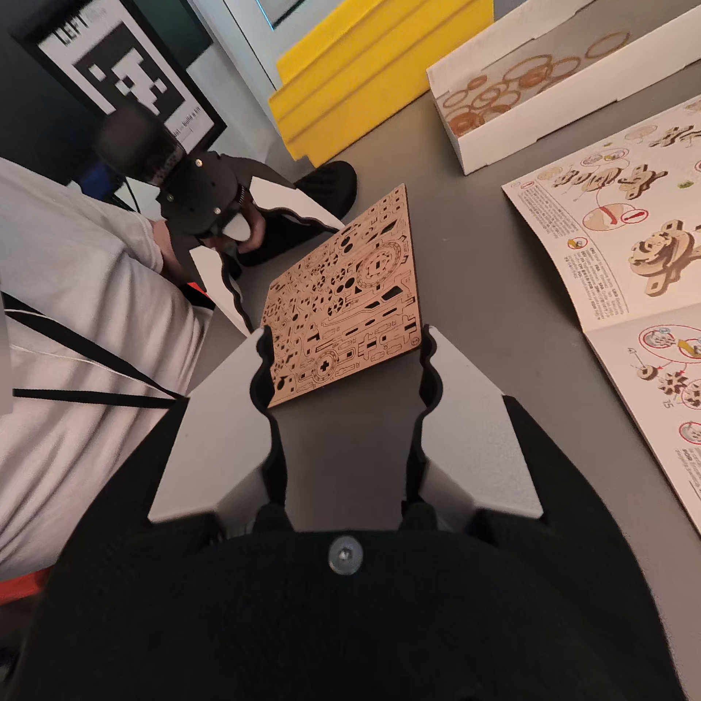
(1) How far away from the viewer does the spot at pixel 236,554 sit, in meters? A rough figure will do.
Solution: Looks like 0.05 m.
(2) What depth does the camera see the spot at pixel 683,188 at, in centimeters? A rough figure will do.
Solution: Roughly 15 cm from the viewpoint.
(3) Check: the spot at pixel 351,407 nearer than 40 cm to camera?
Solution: yes
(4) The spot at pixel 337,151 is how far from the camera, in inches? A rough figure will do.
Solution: 17 in from the camera.
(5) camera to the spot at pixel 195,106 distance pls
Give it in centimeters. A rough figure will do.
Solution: The camera is 75 cm from the spot at pixel 195,106.
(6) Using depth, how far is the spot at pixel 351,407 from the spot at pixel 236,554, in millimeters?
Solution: Roughly 156 mm.
